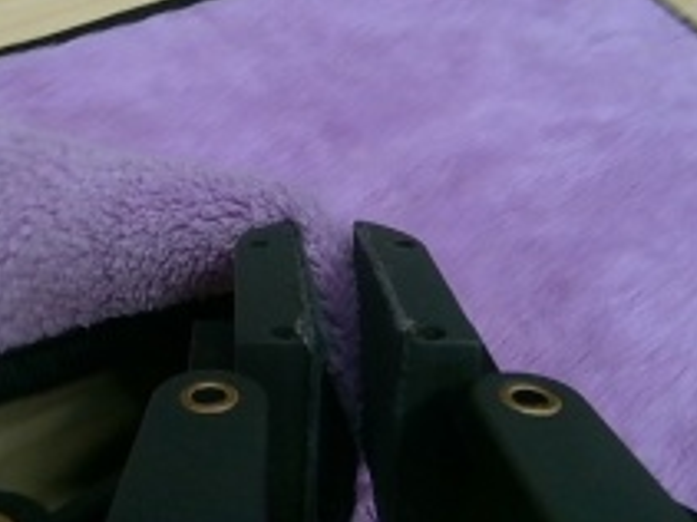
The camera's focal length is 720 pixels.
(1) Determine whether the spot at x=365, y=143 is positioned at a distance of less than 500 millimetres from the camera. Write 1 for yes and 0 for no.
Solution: 1
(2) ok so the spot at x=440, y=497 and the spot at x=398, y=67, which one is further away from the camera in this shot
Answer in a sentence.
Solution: Of the spot at x=440, y=497 and the spot at x=398, y=67, the more remote from the camera is the spot at x=398, y=67.
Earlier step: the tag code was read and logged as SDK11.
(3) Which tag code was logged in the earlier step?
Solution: The tag code logged earlier was SDK11.
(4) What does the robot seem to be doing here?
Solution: Folding or handling a cloth
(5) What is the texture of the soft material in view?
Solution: Fluffy and fleecy
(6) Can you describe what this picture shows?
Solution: Two black gripper fingers with brass-coloured rings are at a raised part of a fluffy purple cloth with dark edging, lying on a pale surface.
